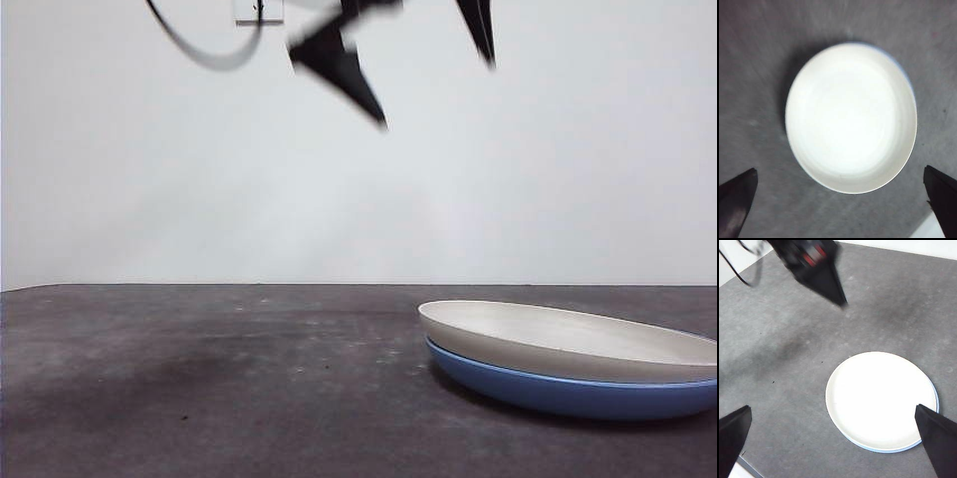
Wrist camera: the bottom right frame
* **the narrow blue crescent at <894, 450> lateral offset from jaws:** right by 10.1cm
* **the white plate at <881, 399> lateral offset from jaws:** right by 9.6cm
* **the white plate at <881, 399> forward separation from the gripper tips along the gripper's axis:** 28.2cm
